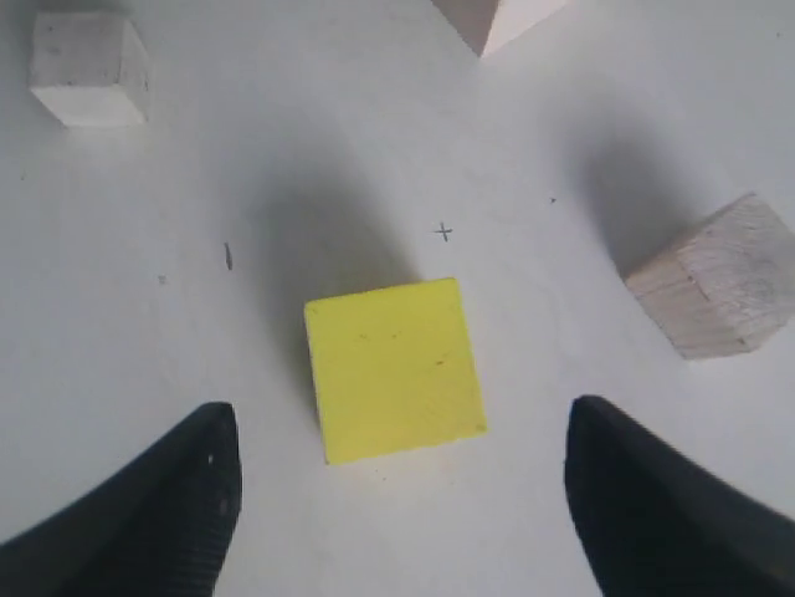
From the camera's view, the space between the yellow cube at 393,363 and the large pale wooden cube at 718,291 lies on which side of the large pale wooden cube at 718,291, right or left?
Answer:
left
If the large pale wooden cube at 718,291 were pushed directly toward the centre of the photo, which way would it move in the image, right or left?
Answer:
left
